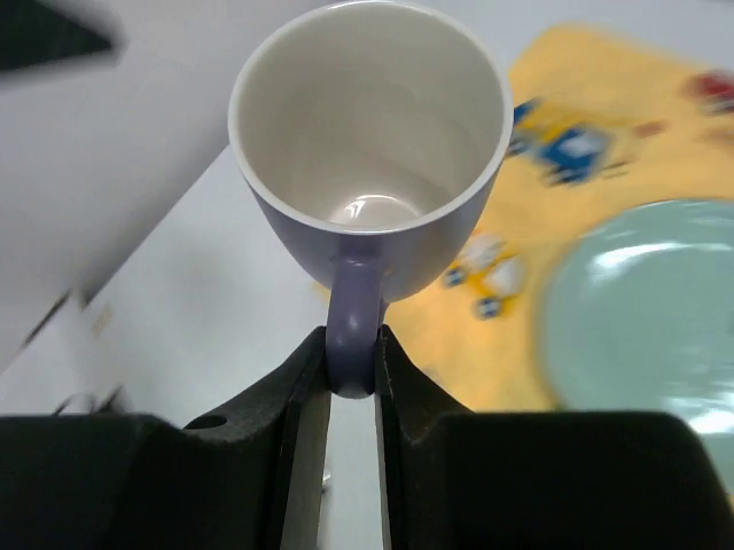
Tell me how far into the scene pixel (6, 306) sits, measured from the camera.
58.5 cm.
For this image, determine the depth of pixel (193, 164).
63.0 cm.
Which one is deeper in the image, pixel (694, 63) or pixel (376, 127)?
Pixel (694, 63).
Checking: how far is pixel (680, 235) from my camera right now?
33.0 cm.
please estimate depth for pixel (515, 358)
35.8 cm.
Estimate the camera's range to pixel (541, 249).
37.9 cm.
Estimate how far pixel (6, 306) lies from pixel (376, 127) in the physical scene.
63.6 cm.
